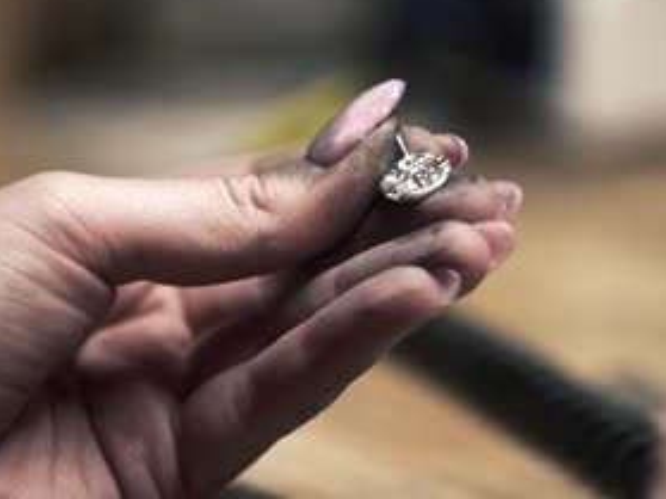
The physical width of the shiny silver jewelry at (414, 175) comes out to 0.4 inches.
